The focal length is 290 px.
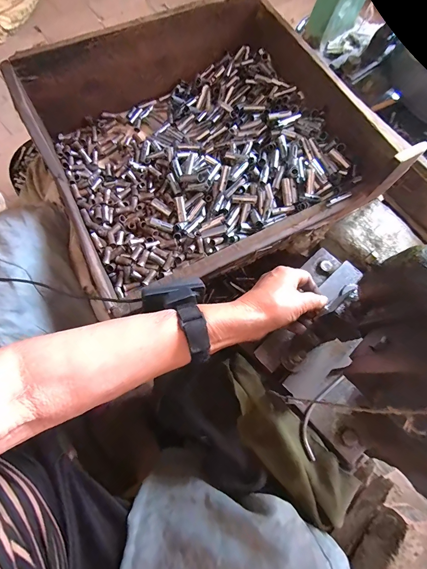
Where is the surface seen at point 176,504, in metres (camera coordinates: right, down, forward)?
(-0.045, 0.266, 0.354)

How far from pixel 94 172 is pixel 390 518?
2.192ft

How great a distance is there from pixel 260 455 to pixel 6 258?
0.420 metres

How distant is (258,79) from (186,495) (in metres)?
0.657

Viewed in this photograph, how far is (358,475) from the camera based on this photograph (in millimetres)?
544

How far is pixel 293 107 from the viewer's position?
46.8 cm

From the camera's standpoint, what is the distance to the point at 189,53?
0.516 metres

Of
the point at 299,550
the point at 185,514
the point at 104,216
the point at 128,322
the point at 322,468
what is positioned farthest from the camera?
the point at 104,216

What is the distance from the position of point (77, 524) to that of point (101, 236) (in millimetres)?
362

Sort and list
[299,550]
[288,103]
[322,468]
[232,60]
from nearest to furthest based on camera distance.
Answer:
[299,550]
[322,468]
[288,103]
[232,60]

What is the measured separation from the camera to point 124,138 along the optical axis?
19.84 inches

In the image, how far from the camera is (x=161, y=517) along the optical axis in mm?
342

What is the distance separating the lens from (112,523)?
354mm

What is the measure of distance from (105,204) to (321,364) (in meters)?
0.387

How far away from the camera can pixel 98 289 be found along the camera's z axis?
0.352 metres

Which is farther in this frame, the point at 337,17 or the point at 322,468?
the point at 337,17

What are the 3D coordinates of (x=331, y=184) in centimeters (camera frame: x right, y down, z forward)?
(17.6, -15.2, 44.2)

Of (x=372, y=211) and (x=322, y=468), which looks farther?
(x=372, y=211)

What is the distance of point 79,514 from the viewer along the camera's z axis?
34.3cm

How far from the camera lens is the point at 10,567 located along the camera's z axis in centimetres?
21.7

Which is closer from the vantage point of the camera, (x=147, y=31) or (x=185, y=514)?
(x=185, y=514)

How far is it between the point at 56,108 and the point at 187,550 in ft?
2.136

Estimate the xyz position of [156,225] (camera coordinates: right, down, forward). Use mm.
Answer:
(-88, -89, 429)
